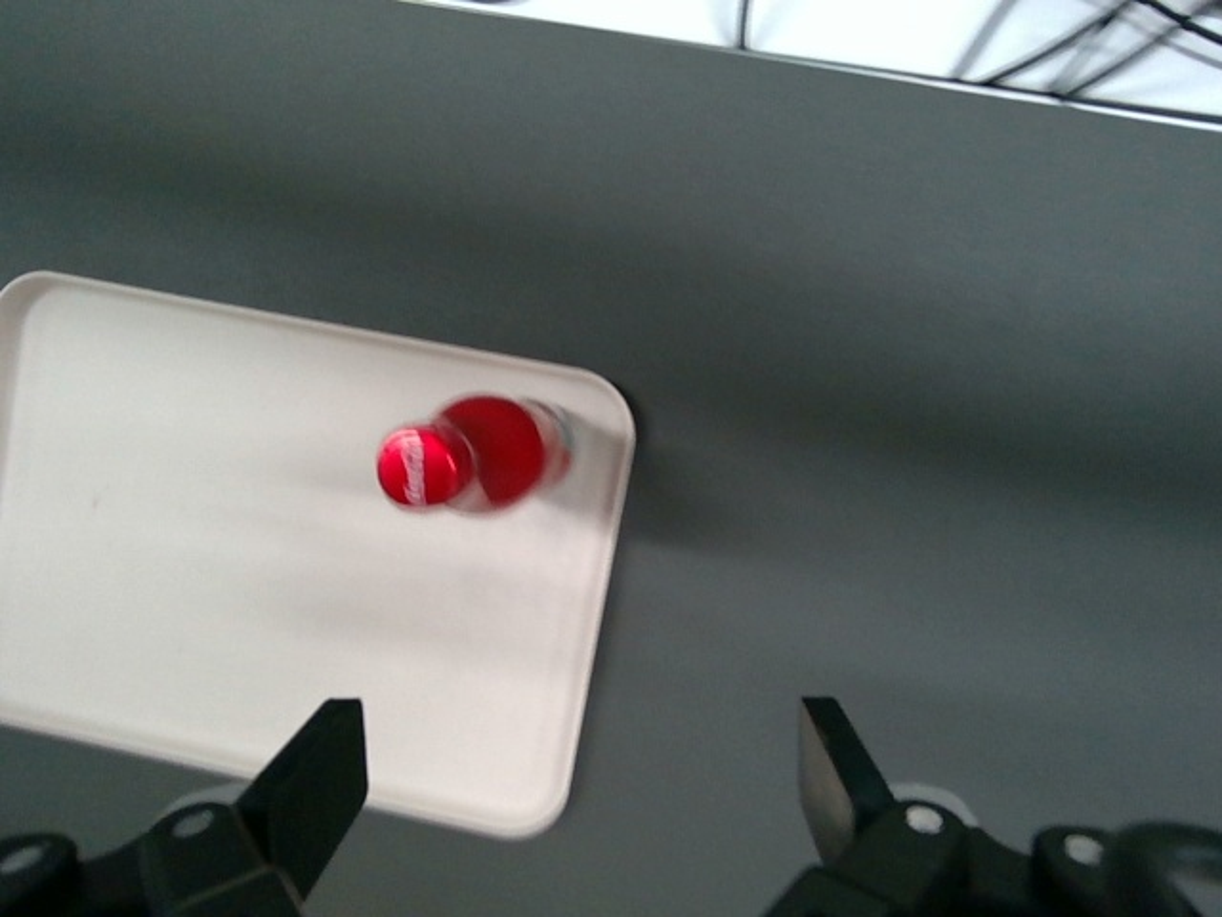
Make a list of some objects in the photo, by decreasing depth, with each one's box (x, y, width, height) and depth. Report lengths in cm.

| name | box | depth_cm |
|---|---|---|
| white tray | [0, 273, 634, 564] | 43.3 |
| red bottle | [376, 395, 195, 117] | 28.3 |

